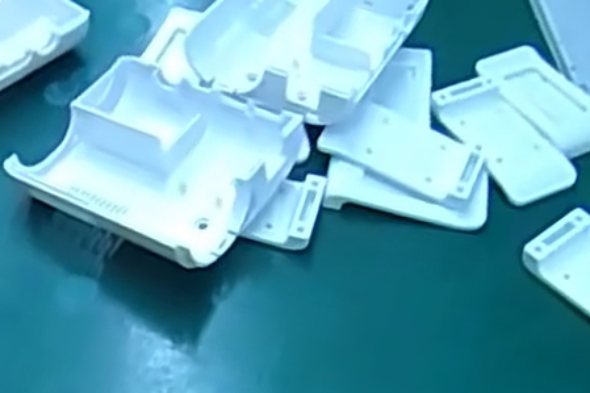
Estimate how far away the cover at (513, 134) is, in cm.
36.2
